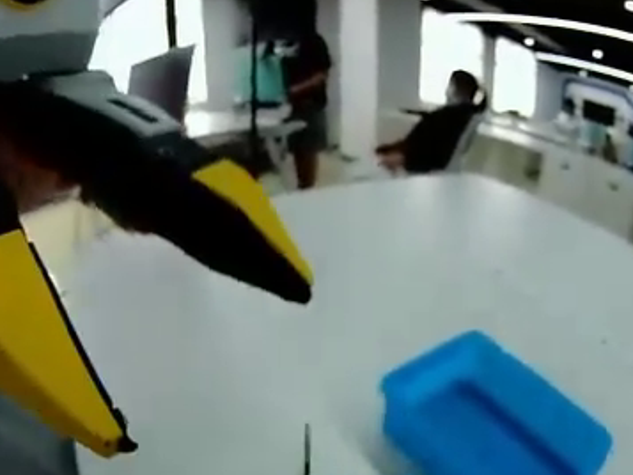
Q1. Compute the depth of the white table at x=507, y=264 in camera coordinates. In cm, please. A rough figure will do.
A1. I'd estimate 57 centimeters.

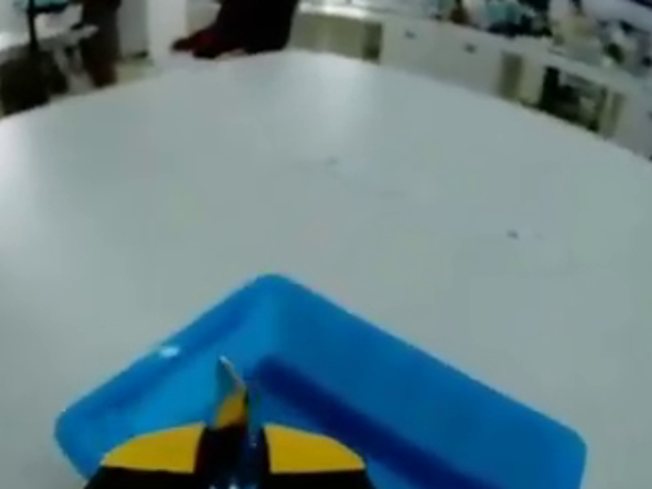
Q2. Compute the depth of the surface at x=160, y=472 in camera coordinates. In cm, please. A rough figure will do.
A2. I'd estimate 8 centimeters.

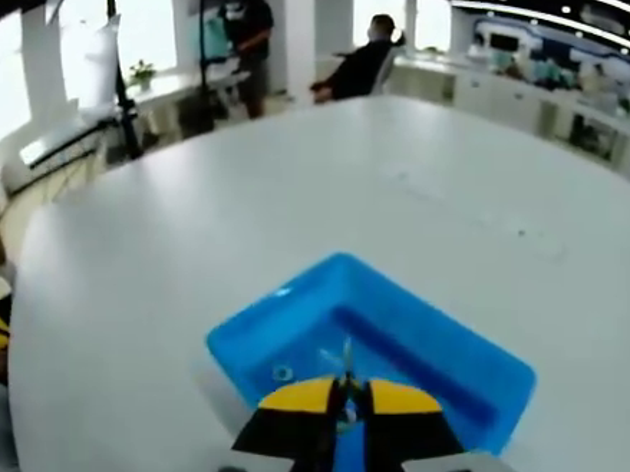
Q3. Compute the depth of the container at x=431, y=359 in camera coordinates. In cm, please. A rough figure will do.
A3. I'd estimate 19 centimeters.

